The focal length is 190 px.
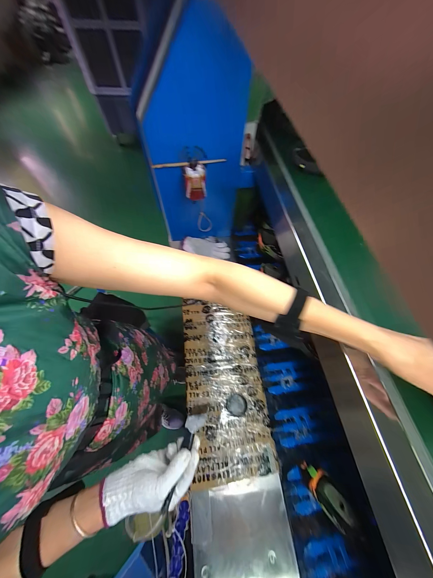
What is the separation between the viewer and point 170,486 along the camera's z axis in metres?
0.310

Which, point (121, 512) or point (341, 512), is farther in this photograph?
point (341, 512)

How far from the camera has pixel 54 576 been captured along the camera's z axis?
2.879ft

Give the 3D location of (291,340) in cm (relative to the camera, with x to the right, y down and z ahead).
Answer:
(27.5, 18.7, 70.5)

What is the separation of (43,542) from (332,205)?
85.5 centimetres

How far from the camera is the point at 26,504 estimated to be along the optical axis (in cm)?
18.6

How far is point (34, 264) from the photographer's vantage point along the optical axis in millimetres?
173

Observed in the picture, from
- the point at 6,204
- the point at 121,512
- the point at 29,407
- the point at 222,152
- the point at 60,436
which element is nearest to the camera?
the point at 6,204

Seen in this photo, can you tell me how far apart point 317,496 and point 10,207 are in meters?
0.773

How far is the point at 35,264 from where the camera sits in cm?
17.4

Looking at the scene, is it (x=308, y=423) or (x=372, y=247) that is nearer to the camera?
(x=372, y=247)

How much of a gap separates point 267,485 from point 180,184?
3.080 ft

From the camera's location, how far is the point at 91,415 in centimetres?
26.3

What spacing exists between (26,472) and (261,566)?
595 mm

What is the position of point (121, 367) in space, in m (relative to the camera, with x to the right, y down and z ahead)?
(-0.189, 0.156, 0.383)

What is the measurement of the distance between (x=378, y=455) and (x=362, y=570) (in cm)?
23.7

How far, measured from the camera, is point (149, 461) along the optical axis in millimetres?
343

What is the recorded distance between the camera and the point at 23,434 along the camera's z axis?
173mm

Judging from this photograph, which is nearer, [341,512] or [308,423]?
[341,512]

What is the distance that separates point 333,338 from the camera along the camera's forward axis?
0.847 feet

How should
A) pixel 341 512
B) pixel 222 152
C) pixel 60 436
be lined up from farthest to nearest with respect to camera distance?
pixel 222 152
pixel 341 512
pixel 60 436

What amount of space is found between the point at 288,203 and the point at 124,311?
0.835m

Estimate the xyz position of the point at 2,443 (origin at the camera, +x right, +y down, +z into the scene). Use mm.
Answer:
(-177, 128, 160)
